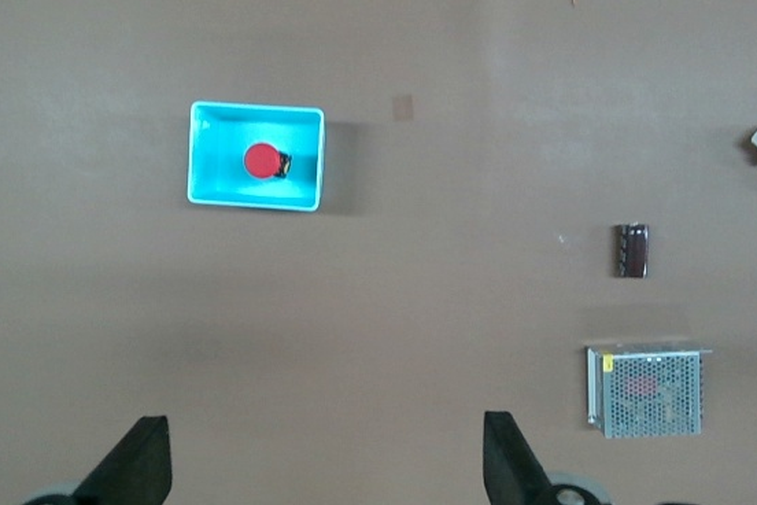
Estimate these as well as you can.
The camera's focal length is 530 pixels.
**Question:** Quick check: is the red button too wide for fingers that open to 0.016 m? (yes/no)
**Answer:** Yes.

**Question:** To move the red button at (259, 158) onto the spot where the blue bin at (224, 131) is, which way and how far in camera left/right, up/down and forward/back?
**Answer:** Left by 0.057 m / up by 0.042 m / forward by 0.073 m.

